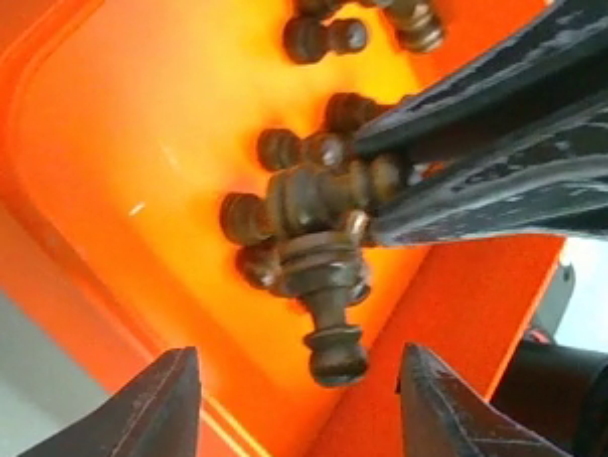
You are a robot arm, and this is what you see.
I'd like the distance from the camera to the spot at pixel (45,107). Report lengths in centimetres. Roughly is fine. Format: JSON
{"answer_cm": 20}
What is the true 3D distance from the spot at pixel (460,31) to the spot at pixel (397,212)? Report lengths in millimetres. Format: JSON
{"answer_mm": 189}
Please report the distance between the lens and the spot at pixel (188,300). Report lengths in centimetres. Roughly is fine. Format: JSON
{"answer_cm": 24}
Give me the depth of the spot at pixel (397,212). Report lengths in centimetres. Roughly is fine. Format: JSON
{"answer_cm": 14}
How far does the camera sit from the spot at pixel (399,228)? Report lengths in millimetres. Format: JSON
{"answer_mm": 137}
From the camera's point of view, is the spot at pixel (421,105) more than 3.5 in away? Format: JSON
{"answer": true}
